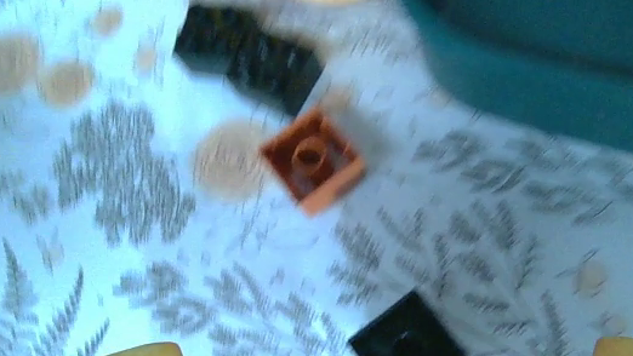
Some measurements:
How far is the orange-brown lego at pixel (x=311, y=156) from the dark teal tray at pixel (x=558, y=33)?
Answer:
13 centimeters.
